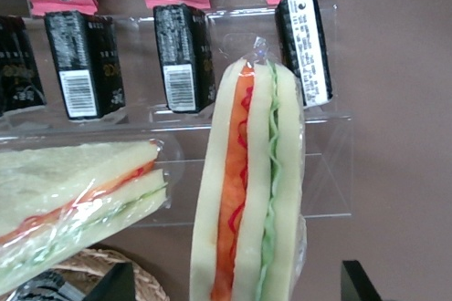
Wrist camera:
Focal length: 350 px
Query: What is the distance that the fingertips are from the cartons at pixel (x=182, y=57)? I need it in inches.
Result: 5.7 in
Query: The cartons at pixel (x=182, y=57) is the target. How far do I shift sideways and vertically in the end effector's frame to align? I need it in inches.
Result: left by 1.8 in and up by 4.0 in
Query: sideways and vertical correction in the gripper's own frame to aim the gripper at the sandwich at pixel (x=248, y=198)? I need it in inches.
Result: right by 0.1 in and up by 0.8 in
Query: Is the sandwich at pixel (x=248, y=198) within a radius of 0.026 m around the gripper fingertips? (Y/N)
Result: N
